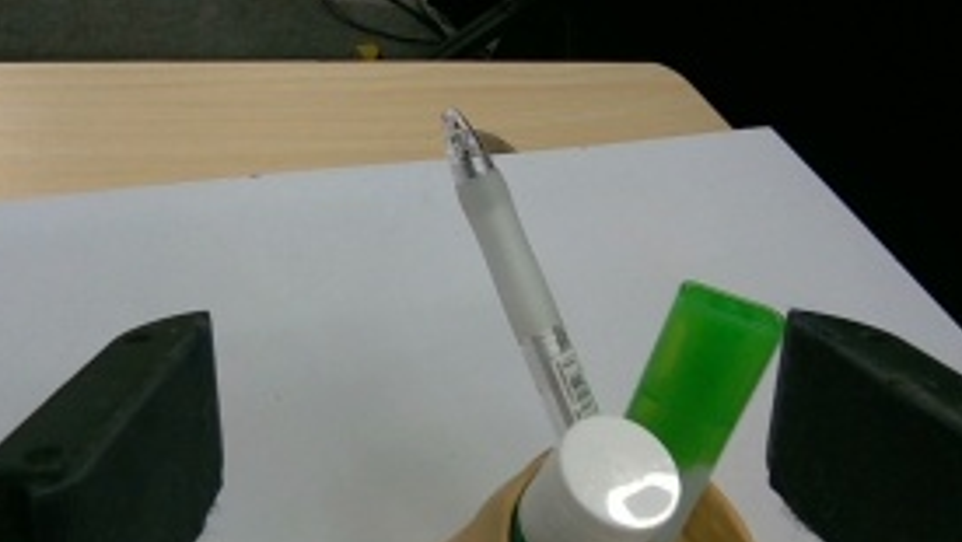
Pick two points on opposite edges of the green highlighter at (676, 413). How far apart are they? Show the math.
Physical size ≈ 2.3 cm
Opposite edges: (635, 393), (726, 439)
Apparent size = √((726 - 635)² + (439 - 393)²) = 102 px
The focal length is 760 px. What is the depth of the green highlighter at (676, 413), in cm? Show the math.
Distance from the camera = focal length · physical size / apparent size = 760 · 2.3 / 102 = 17.1 cm
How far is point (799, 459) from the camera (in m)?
0.094
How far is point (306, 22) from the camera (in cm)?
164.9
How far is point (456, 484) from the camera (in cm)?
26.4
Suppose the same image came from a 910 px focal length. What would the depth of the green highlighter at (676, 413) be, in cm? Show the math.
Distance from the camera = focal length · physical size / apparent size = 910 · 2.3 / 102 = 20.5 cm
